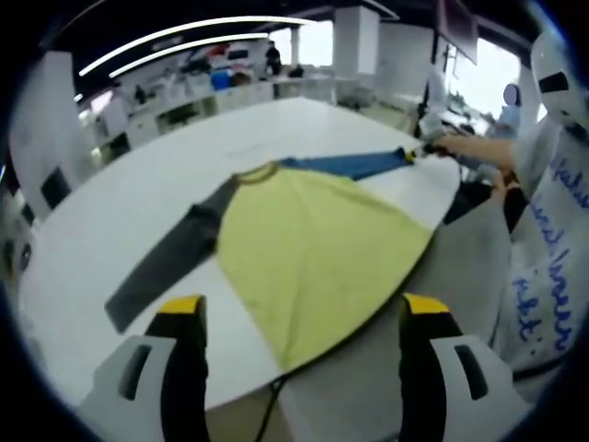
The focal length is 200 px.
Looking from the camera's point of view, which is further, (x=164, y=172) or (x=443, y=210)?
(x=164, y=172)

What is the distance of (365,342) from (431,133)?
53.8 centimetres

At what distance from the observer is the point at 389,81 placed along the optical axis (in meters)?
3.674

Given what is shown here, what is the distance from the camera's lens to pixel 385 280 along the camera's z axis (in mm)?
289

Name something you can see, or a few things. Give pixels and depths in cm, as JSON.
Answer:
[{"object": "white table", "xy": [138, 193], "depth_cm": 46.0}]

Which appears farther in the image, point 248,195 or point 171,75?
point 171,75

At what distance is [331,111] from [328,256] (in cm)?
90.5

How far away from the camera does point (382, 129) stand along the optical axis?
30.97 inches

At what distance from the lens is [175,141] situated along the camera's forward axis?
73.3cm

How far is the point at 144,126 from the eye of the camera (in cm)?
150.9

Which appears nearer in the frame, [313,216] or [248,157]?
[313,216]

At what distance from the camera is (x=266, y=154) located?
58.4 cm

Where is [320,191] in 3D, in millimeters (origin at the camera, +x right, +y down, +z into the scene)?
(44, -55, 444)

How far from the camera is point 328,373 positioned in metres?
0.193

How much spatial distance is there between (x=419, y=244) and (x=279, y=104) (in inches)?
43.67

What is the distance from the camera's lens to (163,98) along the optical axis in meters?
1.568

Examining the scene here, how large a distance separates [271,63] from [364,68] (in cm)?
207.3

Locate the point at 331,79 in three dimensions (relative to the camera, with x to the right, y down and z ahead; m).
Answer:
(0.440, -1.979, 2.319)
